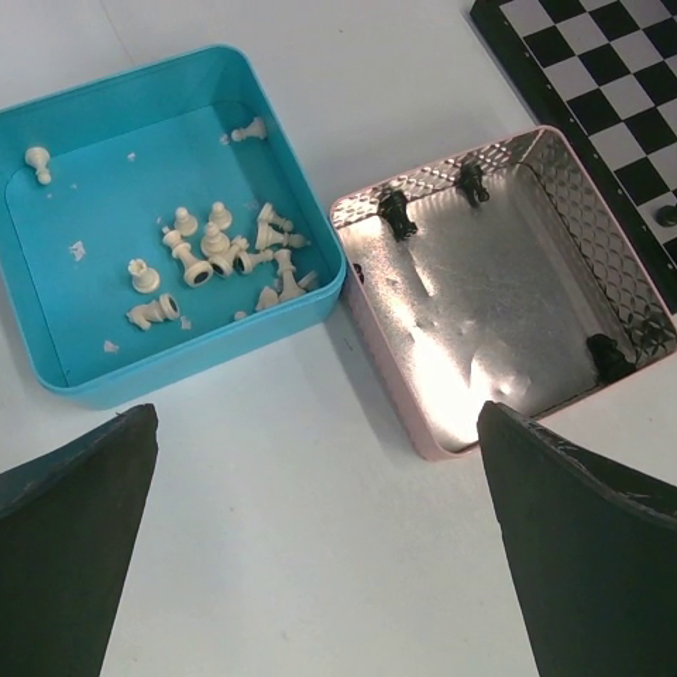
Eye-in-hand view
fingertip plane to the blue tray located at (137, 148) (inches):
11
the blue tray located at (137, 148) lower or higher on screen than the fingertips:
higher
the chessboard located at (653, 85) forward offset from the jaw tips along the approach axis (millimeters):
335
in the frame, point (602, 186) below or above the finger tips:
above
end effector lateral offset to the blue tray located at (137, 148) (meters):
left: 0.13
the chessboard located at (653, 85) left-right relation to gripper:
right
